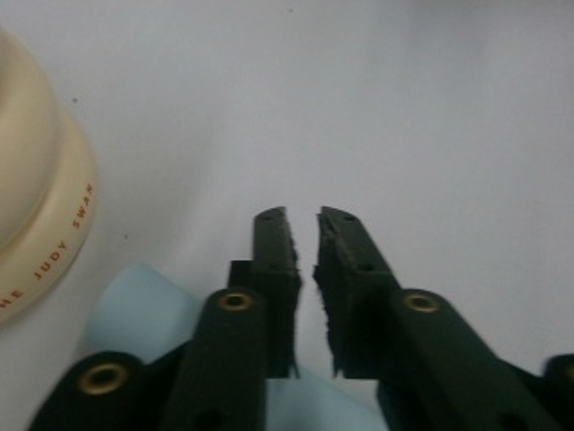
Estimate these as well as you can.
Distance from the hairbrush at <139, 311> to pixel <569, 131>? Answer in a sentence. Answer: Pixel <569, 131> and the hairbrush at <139, 311> are 214 mm apart.
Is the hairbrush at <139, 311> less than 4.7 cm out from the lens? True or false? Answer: False
